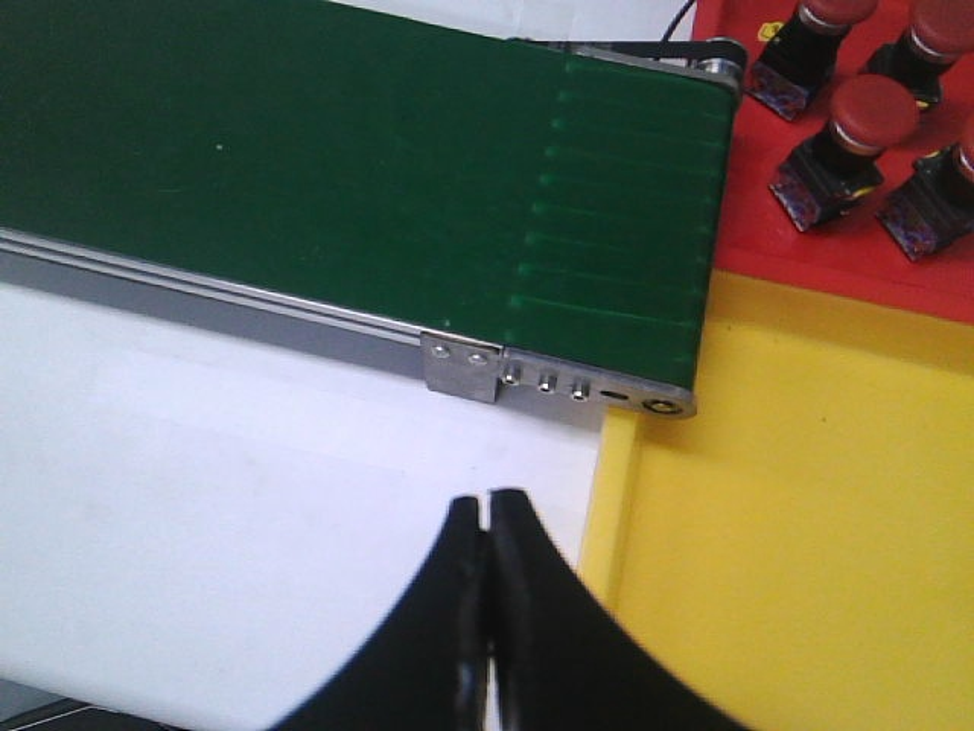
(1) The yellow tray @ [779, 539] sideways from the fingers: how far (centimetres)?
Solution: 13 cm to the right
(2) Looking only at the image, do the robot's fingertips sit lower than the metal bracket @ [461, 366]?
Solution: Yes
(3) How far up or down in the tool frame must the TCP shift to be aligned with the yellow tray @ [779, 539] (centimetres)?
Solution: 13 cm down
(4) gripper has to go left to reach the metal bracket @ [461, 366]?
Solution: Yes
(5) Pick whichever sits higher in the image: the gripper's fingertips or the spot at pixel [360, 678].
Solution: The gripper's fingertips
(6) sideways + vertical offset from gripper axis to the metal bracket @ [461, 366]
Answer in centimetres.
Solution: 1 cm to the left / 5 cm down
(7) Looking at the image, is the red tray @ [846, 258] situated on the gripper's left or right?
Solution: Right
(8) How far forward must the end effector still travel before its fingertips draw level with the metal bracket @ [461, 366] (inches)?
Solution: 8 in
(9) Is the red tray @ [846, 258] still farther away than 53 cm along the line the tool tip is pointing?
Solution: No
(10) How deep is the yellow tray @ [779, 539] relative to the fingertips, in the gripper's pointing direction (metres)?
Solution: 0.19 m
